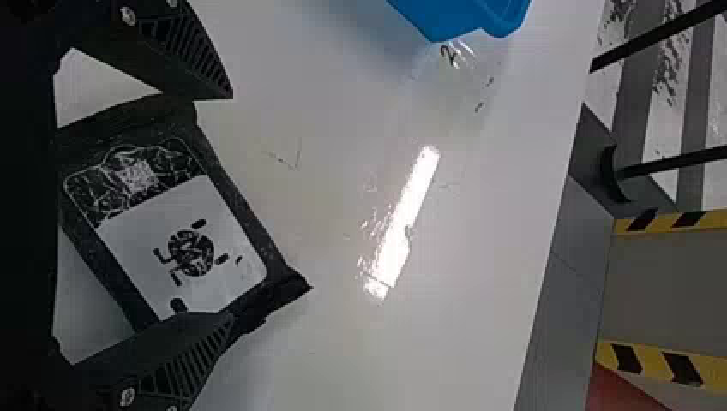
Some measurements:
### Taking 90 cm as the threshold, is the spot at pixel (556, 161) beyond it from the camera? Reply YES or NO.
NO.

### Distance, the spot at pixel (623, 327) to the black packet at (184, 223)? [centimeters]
188.0 cm.

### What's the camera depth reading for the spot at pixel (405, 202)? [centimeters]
28.7 cm.

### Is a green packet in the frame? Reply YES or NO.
NO.

